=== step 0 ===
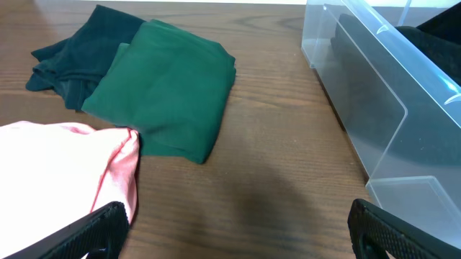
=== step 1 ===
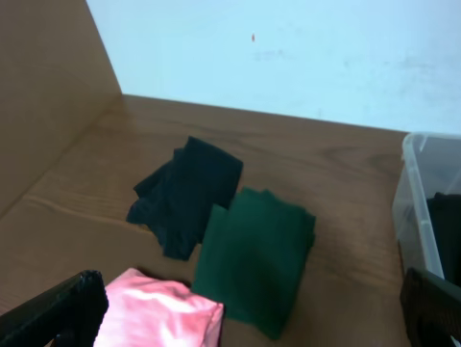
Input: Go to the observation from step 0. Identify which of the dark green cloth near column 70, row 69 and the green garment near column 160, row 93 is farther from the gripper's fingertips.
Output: the dark green cloth
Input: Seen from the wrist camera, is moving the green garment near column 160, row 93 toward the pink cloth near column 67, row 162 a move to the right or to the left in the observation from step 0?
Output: left
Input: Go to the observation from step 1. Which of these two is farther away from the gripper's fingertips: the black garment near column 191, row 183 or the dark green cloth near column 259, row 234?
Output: the black garment
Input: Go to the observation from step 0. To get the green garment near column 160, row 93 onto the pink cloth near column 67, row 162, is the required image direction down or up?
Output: down
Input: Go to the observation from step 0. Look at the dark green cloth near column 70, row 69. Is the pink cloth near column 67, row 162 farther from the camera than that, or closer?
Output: closer
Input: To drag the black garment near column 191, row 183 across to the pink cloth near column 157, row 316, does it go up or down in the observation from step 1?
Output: down
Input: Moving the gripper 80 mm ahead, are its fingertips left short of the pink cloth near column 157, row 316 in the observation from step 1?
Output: yes
